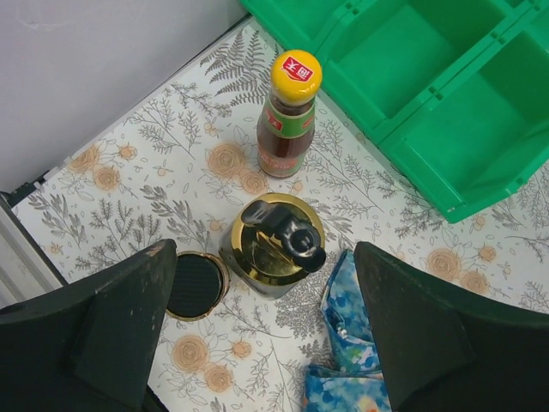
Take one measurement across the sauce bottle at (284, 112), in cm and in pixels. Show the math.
Real span: about 3.9 cm
Edges: (263, 110), (314, 117)
Apparent span = sqrt((314 - 263)^2 + (117 - 110)^2) = 51 px
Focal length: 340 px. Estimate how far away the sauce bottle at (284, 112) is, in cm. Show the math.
Depth = focal length * real span / apparent span = 340 * 3.9 / 51 = 26.0 cm
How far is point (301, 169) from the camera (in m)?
0.40
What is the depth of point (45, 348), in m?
0.07
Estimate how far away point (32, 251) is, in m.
0.38
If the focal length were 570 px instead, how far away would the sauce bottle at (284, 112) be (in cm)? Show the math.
Depth = focal length * real span / apparent span = 570 * 3.9 / 51 = 43.6 cm
